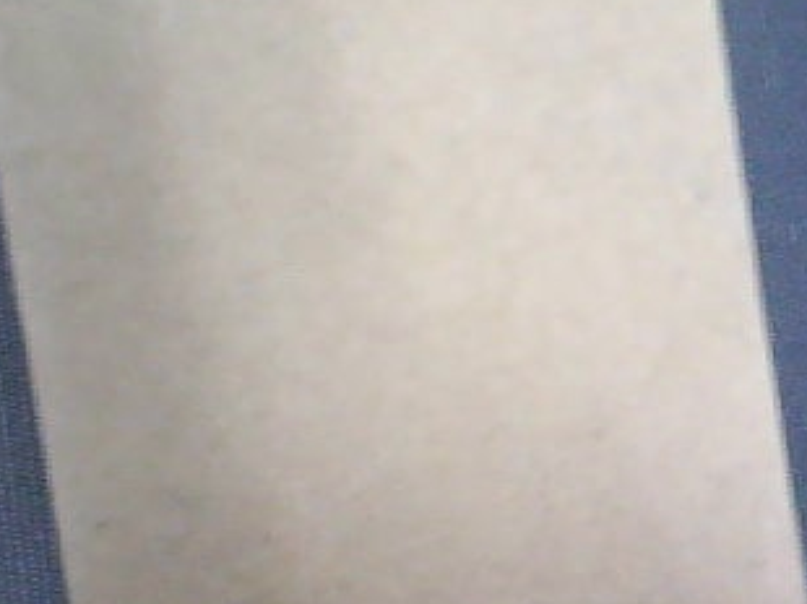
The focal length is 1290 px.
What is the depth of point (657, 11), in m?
0.09
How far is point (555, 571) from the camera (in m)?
0.09
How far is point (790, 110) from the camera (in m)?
0.36
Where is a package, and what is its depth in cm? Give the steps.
Location: (386, 337)
Edges: (46, 436), (764, 327)
Size in the image = √((764 − 46)² + (436 − 327)²) = 726 px
True size ≈ 5.0 cm
Depth = focal length × true size ÷ size in the image = 1290 × 5.0 ÷ 726 = 8.9 cm
